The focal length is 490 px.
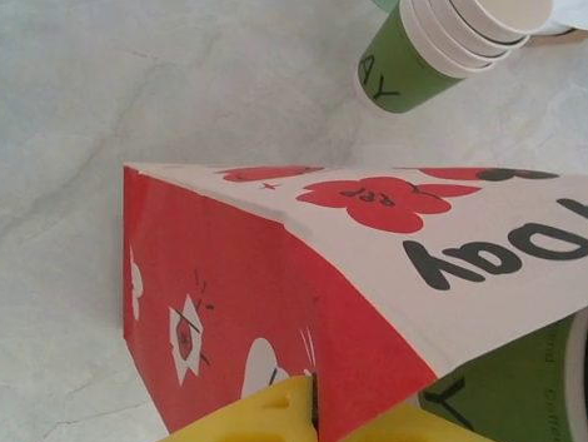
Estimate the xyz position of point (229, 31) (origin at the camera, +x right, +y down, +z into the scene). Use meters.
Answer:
(-0.053, -0.157, 0.409)

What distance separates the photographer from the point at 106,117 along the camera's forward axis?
35.3 centimetres

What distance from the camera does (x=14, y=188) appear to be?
31.9 centimetres

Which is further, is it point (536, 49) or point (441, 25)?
point (536, 49)

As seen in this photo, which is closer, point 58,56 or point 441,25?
point 441,25

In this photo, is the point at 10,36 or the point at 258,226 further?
the point at 10,36

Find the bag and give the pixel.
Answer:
[476,244]

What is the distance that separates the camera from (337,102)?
43.3 centimetres

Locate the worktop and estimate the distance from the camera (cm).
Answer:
(51, 69), 34.7 cm

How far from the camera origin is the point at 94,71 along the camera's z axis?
14.08 inches

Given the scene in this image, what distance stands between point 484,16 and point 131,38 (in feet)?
0.830

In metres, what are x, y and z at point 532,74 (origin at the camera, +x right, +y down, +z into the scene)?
(0.274, -0.168, 0.549)

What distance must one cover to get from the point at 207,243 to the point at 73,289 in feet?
0.632

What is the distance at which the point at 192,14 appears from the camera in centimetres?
40.0

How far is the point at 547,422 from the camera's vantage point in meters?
0.162

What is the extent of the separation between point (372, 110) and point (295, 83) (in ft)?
0.245

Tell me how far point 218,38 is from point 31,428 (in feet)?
1.005

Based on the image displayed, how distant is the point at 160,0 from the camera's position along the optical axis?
392 mm

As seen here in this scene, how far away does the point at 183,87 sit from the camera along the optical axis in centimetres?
38.1
